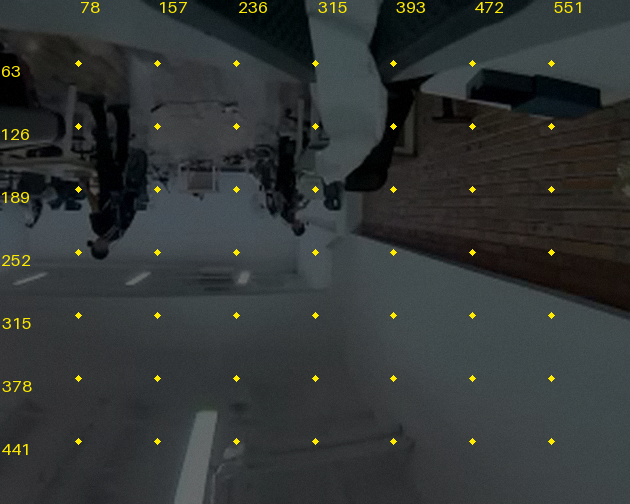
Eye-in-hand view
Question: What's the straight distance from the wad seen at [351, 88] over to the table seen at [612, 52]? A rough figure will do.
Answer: 3 feet

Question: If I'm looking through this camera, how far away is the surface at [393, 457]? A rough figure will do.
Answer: 8 feet

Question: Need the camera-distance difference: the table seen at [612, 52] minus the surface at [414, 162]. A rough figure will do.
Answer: -6 feet

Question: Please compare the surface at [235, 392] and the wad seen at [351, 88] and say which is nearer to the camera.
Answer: The wad seen at [351, 88]

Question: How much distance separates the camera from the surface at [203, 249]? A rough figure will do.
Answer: 19 feet

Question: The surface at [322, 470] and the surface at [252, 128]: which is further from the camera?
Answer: The surface at [252, 128]

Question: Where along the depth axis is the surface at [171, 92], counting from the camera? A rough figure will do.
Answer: 9 feet

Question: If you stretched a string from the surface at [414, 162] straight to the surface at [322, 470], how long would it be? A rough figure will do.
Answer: 8 feet

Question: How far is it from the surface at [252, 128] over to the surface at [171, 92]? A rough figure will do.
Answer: 5 feet

